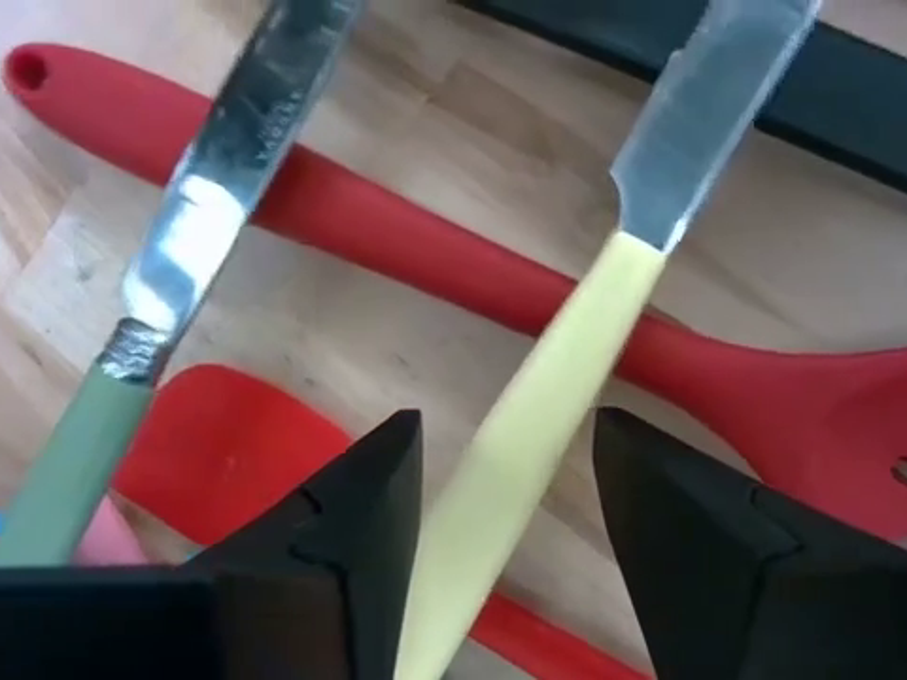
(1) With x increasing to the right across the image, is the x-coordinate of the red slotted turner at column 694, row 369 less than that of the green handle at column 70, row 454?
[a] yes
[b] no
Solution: [b] no
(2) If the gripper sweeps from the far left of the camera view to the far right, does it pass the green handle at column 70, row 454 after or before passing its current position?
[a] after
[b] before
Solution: [b] before
